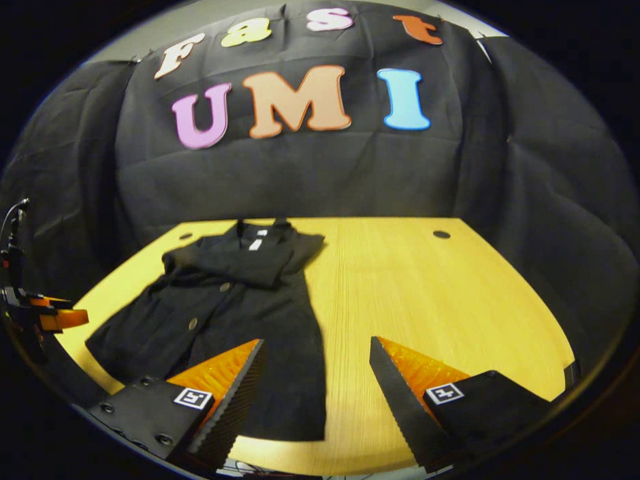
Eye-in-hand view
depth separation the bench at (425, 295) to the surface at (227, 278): 0.061 metres.
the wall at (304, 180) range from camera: 0.750 metres.
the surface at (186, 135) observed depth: 0.687 metres.
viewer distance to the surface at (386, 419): 0.147 metres.
